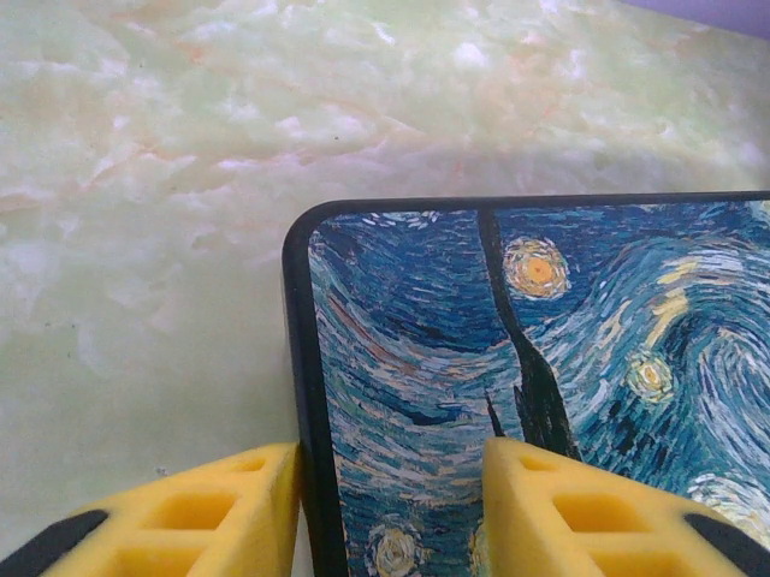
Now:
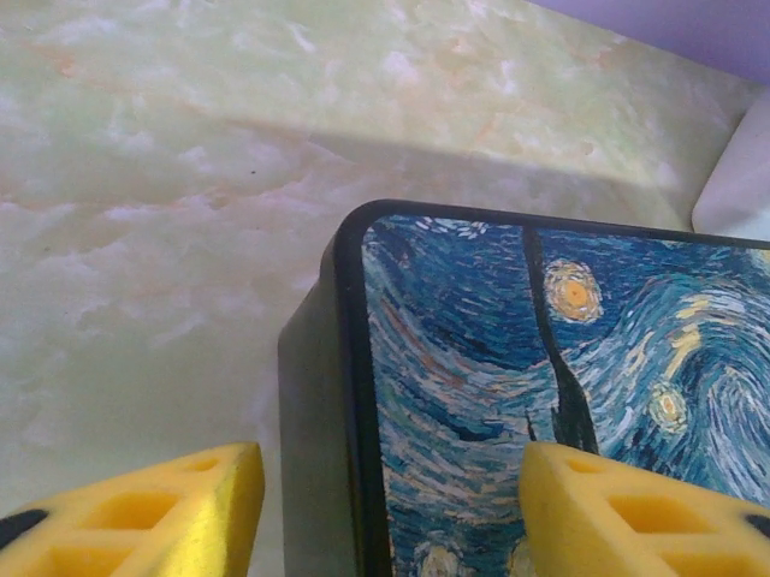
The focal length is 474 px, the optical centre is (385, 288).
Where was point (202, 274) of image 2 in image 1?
[290, 215]
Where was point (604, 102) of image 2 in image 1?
[680, 86]
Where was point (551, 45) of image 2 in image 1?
[624, 34]
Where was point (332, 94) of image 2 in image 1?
[408, 77]
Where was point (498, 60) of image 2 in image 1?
[567, 49]
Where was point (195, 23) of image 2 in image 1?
[296, 23]
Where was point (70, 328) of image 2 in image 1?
[186, 247]
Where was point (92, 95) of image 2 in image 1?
[214, 77]
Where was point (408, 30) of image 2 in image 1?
[480, 25]
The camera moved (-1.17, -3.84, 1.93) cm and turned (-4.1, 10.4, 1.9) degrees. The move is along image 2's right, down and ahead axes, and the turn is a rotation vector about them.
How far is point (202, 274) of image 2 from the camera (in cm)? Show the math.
Match in image 1: (290, 215)
Lens distortion: small
With the camera's turn undone = (290, 215) rotated by (4.1, -10.4, -1.9) degrees = (191, 180)
Disparity in y = 180 − 274 = -94 px
Pixels from centre = 180 − 288 = -108 px
Depth = (focal length × move down − pixels from centre × move ahead) / disparity = (474 × (-3.84) − (-108) × 1.93) / (-94) = (-1820.16 − (-208.44)) / (-94) = -1611.72 / (-94) = 17.1 cm
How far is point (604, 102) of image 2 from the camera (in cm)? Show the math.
Match in image 1: (680, 86)
Lens distortion: small
With the camera's turn undone = (680, 86) rotated by (4.1, -10.4, -1.9) degrees = (572, 57)
Disparity in y = 57 − 102 = -45 px
Pixels from centre = 57 − 288 = -231 px
Depth = (focal length × move down − pixels from centre × move ahead) / disparity = (474 × (-3.84) − (-231) × 1.93) / (-45) = (-1820.16 − (-445.83)) / (-45) = -1374.33 / (-45) = 30.5 cm
